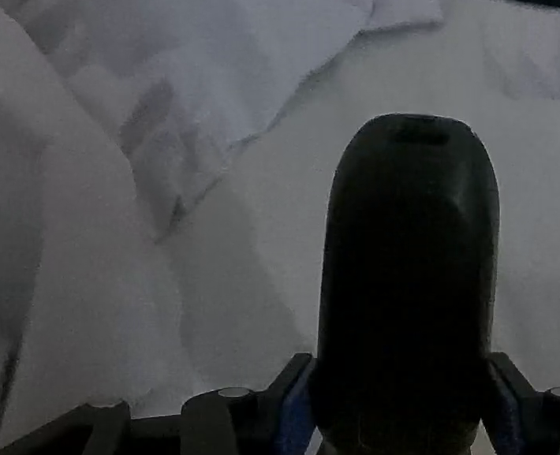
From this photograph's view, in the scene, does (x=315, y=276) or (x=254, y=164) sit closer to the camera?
(x=315, y=276)

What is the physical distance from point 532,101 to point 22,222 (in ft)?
1.16

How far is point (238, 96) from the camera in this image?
1.308 ft

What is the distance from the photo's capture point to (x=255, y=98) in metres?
0.40

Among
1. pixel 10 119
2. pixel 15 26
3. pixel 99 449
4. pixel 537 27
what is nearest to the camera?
pixel 99 449

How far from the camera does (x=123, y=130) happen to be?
0.31 metres

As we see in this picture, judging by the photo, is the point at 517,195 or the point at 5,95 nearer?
the point at 5,95

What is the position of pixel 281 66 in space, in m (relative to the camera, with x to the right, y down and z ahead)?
(-0.001, -0.115, 0.414)

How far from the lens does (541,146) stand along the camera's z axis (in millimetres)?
375

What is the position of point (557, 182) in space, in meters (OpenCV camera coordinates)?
(0.179, -0.030, 0.353)

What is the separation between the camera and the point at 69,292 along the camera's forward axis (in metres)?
0.25

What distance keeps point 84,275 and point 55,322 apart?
0.081ft

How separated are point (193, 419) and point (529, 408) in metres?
0.06

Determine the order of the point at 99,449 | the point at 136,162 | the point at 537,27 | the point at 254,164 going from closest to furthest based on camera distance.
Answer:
1. the point at 99,449
2. the point at 136,162
3. the point at 254,164
4. the point at 537,27

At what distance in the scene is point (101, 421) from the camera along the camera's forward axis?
0.09 meters

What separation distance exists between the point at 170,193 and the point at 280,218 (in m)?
0.07

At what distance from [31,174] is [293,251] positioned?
0.16 m

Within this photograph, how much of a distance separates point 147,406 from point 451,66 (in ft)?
1.08

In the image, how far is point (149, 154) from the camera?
34.0 centimetres

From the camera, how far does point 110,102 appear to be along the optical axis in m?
0.31

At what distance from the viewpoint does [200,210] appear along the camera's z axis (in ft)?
1.18

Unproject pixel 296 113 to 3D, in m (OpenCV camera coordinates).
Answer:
(0.010, -0.080, 0.411)

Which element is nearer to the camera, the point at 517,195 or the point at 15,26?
the point at 15,26
